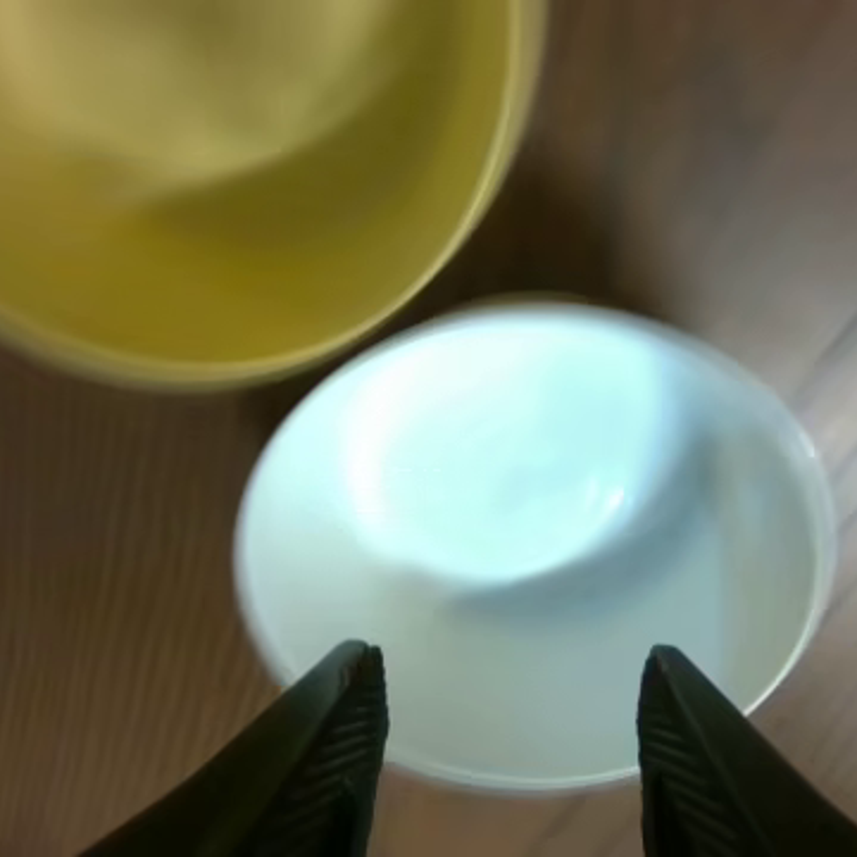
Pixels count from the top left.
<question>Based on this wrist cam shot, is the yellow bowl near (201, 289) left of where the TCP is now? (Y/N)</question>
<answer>Y</answer>
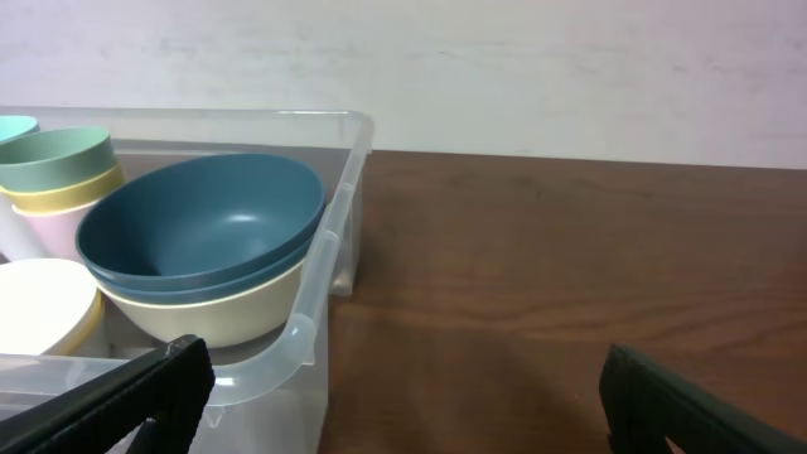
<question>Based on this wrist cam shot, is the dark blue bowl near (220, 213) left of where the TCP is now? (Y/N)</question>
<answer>Y</answer>
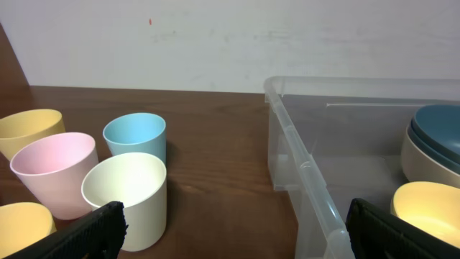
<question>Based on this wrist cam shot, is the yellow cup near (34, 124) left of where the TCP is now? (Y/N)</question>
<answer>Y</answer>
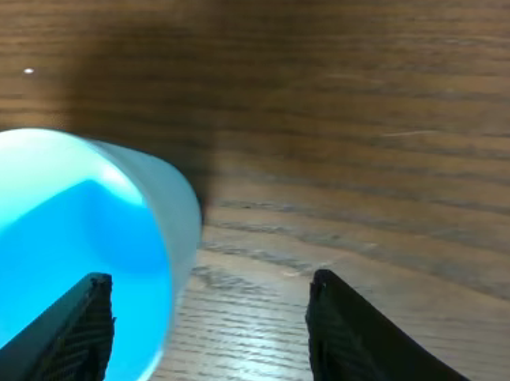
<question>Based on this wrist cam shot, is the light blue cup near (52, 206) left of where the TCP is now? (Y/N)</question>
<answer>Y</answer>
